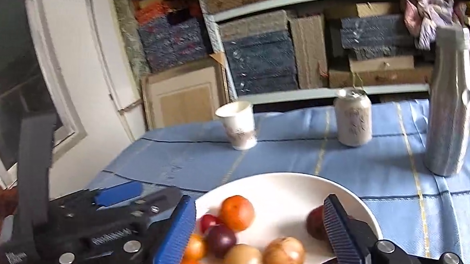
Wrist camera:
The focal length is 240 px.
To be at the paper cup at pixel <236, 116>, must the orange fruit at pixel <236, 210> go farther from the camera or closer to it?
farther

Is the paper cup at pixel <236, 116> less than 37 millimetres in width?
nope

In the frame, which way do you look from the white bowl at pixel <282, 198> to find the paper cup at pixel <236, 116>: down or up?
up

